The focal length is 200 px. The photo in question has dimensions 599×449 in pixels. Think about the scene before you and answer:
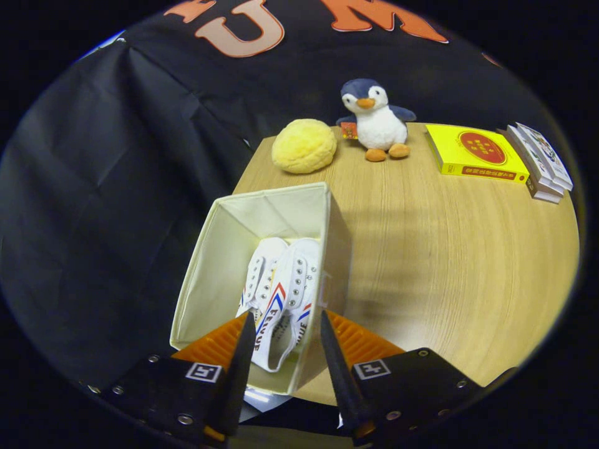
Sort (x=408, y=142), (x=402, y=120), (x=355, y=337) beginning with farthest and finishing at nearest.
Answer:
(x=408, y=142) > (x=402, y=120) > (x=355, y=337)

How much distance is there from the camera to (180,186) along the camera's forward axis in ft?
2.662

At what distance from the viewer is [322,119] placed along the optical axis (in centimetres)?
75.7

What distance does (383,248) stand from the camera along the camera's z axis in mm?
339

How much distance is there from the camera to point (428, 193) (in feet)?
1.166

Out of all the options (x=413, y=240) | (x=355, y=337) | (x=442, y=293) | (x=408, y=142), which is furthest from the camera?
(x=408, y=142)

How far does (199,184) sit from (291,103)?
0.615 m

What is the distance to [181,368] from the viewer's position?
0.055 metres

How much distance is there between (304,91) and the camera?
62.3 centimetres

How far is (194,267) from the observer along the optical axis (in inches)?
10.89

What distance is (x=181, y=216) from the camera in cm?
83.5

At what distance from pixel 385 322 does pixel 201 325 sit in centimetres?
29.1

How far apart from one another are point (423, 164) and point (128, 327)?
1241mm

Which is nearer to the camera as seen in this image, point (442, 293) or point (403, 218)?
point (442, 293)

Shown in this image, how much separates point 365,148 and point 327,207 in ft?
1.193

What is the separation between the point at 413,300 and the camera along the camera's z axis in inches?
10.49

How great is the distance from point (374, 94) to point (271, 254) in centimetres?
42.7

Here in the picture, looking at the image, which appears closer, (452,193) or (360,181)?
(452,193)

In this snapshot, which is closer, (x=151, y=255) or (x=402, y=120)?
(x=402, y=120)

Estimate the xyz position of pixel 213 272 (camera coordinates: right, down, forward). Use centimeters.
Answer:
(-13.9, 9.0, 30.5)

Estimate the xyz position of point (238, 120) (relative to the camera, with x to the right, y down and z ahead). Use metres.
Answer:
(-0.288, -0.588, 0.851)

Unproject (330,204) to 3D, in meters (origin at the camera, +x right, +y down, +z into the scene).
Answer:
(0.036, -0.027, 0.237)

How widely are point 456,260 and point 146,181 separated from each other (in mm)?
1017
